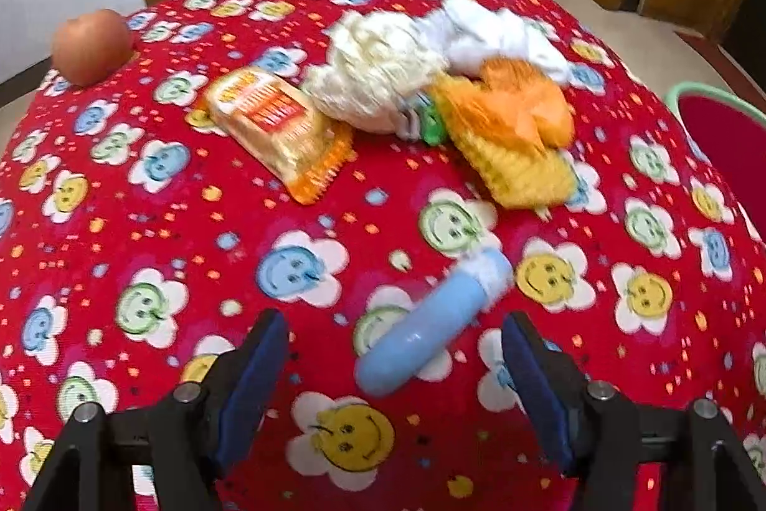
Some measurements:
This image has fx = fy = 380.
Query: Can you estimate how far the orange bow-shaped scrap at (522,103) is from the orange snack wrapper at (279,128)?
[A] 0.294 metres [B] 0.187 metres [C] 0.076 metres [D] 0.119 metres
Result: D
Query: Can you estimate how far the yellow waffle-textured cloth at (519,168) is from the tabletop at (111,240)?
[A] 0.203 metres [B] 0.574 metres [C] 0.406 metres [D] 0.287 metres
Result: A
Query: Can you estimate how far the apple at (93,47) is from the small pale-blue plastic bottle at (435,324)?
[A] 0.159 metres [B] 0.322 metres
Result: B
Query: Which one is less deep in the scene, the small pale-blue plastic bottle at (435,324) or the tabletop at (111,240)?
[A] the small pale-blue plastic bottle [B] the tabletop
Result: A
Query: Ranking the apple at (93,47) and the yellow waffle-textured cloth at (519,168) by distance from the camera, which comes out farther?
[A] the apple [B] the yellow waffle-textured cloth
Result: A
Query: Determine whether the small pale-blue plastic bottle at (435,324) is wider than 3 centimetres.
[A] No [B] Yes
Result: A
